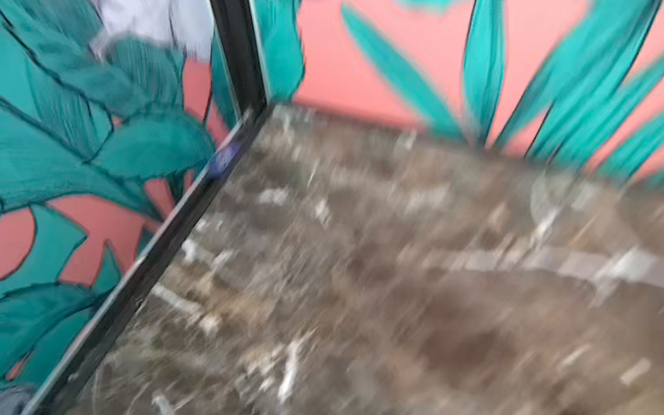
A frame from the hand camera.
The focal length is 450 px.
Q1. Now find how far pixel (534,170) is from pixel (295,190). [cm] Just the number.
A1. 22.5

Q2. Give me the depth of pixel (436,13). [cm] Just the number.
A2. 41.2

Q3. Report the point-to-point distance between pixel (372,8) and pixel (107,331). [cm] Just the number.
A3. 35.5

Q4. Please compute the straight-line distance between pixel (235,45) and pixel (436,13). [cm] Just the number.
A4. 21.7

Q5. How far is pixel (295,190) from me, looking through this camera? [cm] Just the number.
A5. 42.3

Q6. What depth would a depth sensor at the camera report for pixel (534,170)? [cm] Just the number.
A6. 41.6

